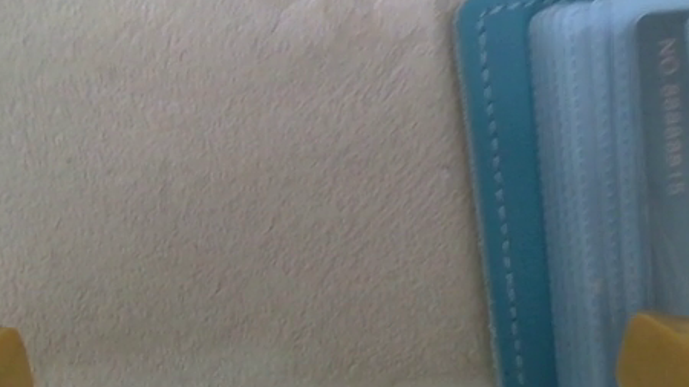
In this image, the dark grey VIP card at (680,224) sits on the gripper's right.
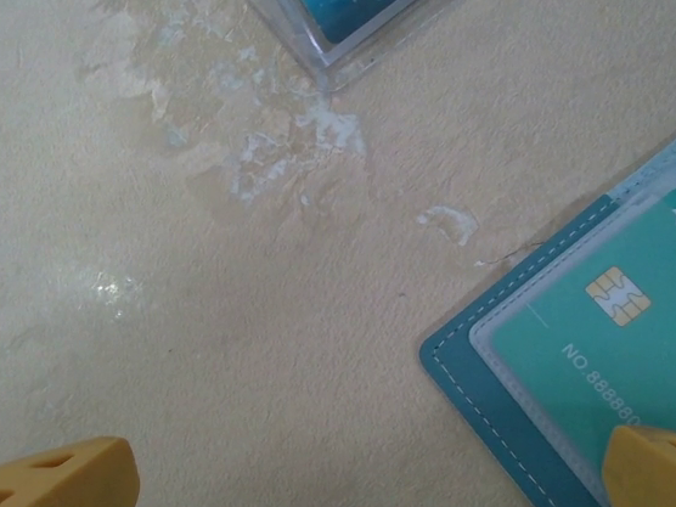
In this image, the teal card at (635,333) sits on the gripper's right.
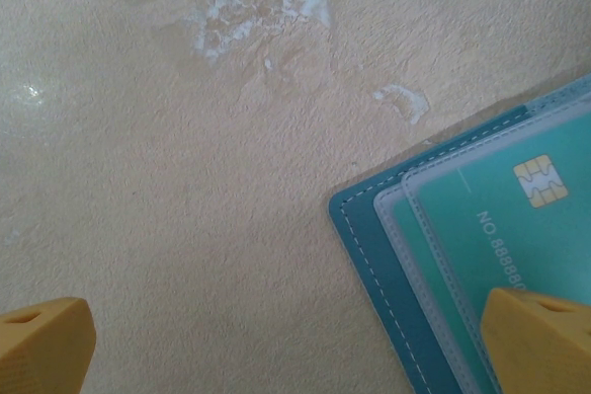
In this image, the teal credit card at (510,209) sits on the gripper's right.
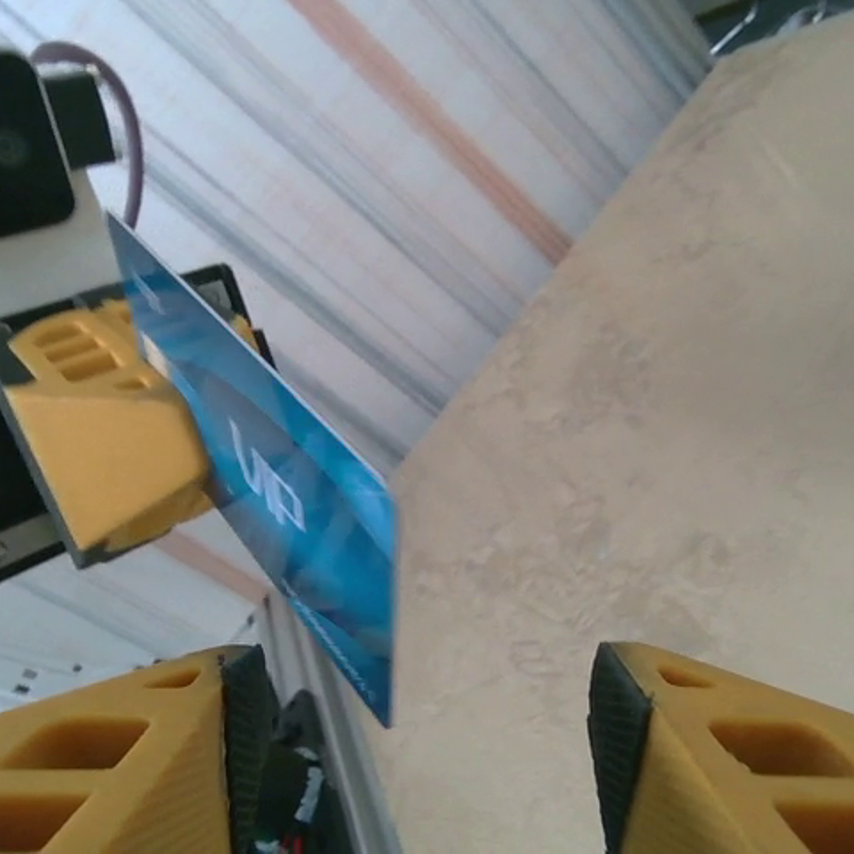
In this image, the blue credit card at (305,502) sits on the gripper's left.
